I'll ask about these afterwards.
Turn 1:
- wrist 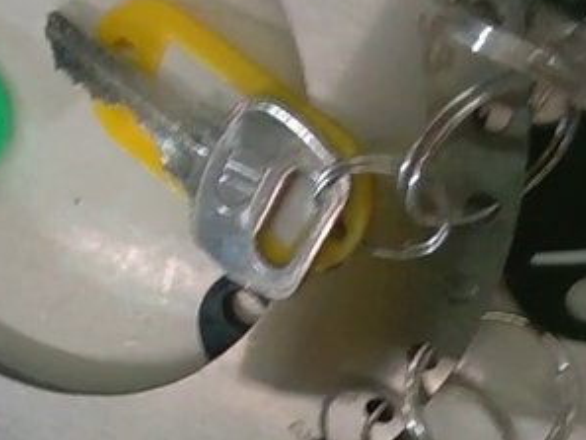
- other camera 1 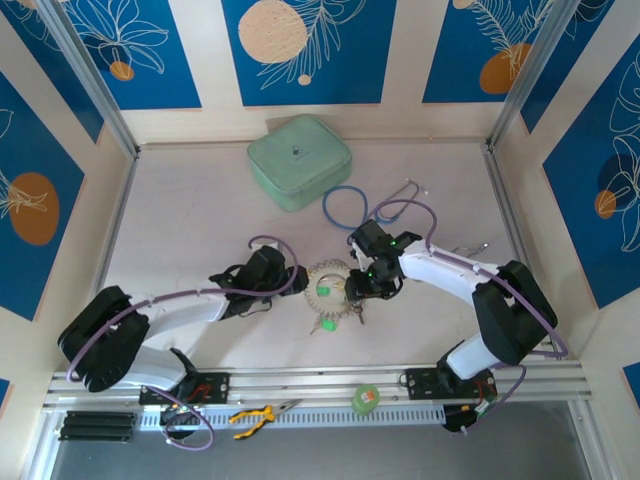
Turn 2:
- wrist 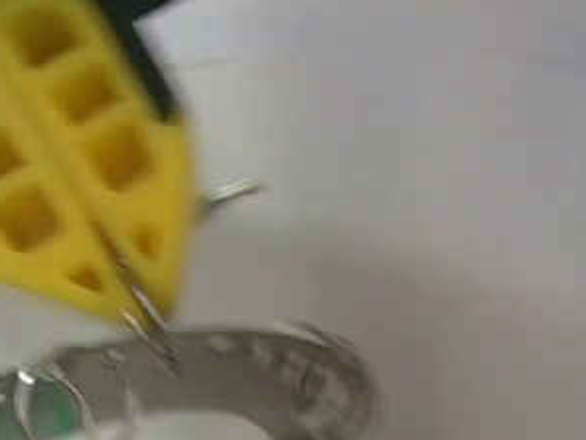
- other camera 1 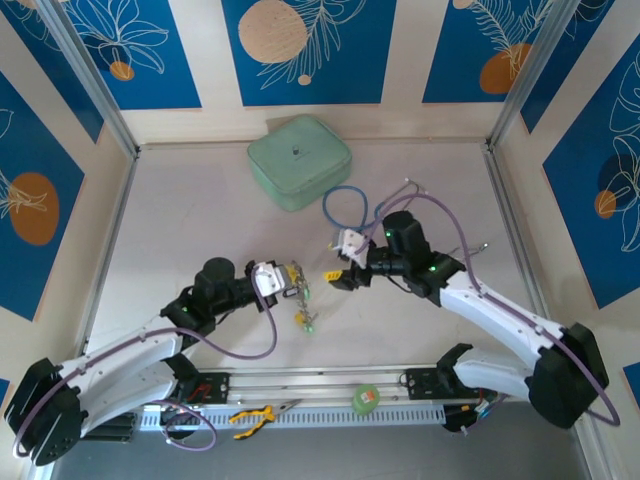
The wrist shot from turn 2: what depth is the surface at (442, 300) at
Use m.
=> It's about 0.381m away.
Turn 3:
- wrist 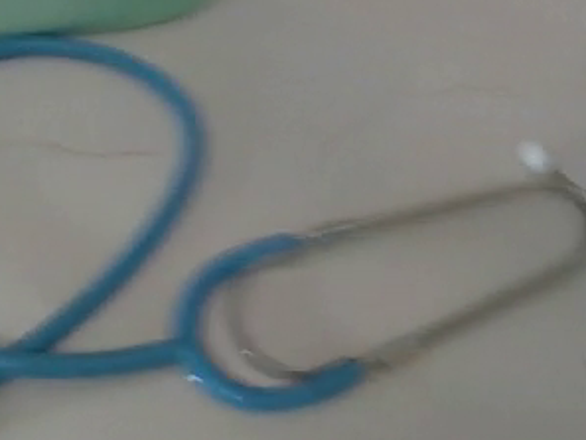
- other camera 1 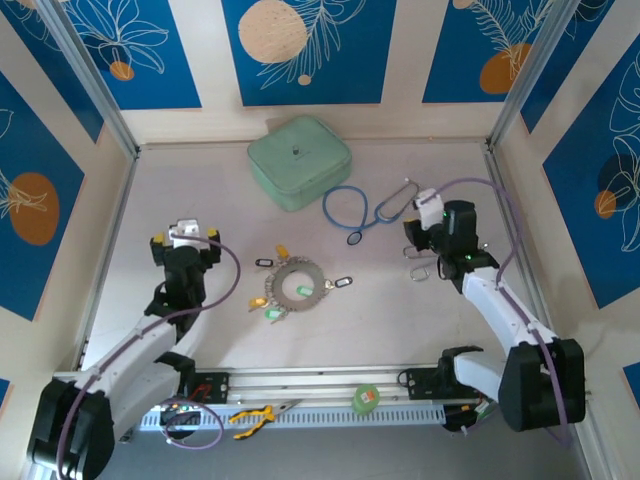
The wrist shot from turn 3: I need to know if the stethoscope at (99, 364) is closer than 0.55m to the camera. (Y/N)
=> Y
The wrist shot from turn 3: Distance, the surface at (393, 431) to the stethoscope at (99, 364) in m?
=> About 0.102m, straight-line.
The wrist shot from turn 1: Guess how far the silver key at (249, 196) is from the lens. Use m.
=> About 0.103m from the camera.
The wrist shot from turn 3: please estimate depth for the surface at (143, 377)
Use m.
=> It's roughly 0.263m from the lens.
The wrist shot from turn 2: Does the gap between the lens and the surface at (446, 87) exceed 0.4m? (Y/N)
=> Y
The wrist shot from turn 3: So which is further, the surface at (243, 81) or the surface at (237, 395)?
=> The surface at (243, 81) is farther.
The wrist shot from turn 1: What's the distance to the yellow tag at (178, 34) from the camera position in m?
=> I'd estimate 0.107m.
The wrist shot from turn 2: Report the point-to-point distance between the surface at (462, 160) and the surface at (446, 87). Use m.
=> Roughly 0.070m.
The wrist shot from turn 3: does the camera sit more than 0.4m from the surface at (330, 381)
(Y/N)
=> N
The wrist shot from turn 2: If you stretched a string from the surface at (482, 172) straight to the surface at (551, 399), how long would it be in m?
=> roughly 0.152m
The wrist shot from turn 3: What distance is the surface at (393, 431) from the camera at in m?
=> That's 0.260m.
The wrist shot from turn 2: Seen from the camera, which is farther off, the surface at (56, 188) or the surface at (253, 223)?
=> The surface at (253, 223) is the farther one.
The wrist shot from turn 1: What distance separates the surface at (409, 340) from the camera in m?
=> The camera is 0.107m from the surface at (409, 340).
